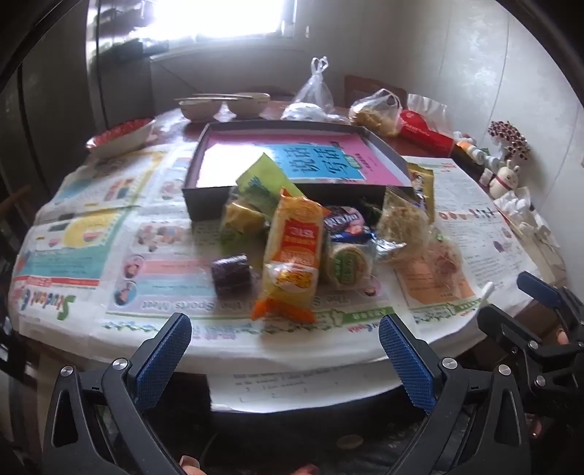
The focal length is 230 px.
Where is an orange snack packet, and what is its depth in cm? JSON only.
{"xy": [295, 238], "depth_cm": 15.9}
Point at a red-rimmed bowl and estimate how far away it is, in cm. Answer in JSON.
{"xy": [128, 136], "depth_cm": 30.6}
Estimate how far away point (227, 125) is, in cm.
34.6
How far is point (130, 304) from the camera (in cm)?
15.0
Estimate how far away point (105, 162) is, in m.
0.310
